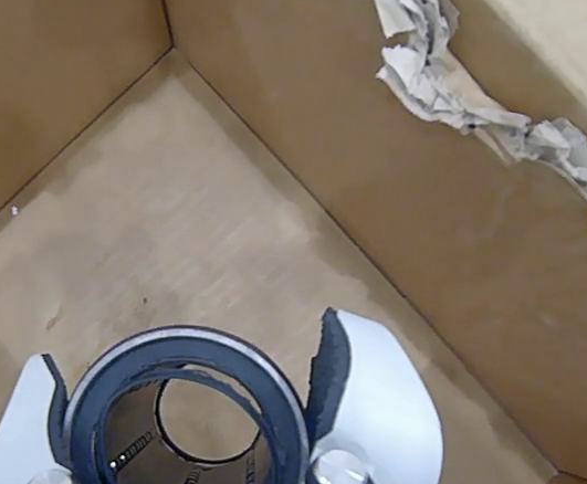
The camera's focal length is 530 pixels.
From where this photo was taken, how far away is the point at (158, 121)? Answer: 27.5 centimeters
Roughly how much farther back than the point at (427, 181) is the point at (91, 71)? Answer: 6.3 centimeters
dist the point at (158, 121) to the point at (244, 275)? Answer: 9.0 centimeters
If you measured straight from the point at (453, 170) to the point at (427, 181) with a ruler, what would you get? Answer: 1.8 centimeters
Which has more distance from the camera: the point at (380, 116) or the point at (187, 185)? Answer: the point at (187, 185)
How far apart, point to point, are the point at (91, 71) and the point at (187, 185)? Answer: 6.6 centimeters
